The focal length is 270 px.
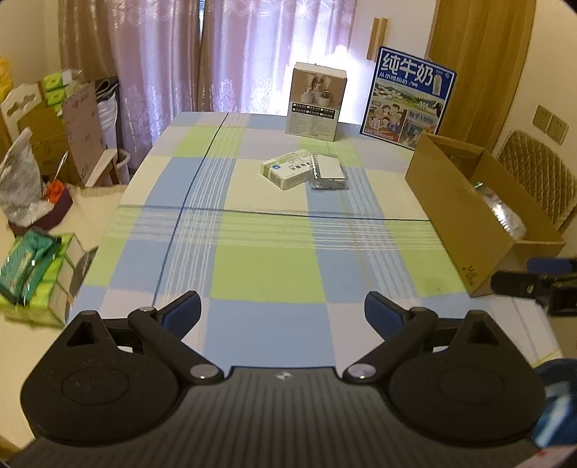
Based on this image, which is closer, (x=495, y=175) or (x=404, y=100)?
(x=495, y=175)

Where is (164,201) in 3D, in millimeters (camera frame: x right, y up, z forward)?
(-198, 48, 414)

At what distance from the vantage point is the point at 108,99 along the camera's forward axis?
93.8 cm

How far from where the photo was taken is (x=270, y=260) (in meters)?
0.357

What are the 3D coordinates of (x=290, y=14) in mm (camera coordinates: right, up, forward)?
(26, 1029, 989)

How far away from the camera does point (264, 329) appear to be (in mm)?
288

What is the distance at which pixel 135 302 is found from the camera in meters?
0.284

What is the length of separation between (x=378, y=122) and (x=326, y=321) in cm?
57.4

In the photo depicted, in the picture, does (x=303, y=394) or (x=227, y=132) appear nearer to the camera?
(x=303, y=394)

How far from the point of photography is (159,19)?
85.4 centimetres

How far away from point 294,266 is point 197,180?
240mm

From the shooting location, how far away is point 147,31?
2.892 feet

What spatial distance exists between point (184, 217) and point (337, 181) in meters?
0.270

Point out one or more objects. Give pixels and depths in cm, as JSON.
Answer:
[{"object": "white medicine box", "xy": [287, 172], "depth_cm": 47.4}, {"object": "checked worktop", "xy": [267, 266], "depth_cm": 34.9}, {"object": "silver blister pack", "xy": [328, 171], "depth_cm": 47.2}]

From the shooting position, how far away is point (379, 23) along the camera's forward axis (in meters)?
0.767

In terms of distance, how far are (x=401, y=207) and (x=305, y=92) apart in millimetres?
331

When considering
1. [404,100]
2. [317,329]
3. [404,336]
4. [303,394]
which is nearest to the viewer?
[303,394]

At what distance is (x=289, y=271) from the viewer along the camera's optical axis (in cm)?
34.7
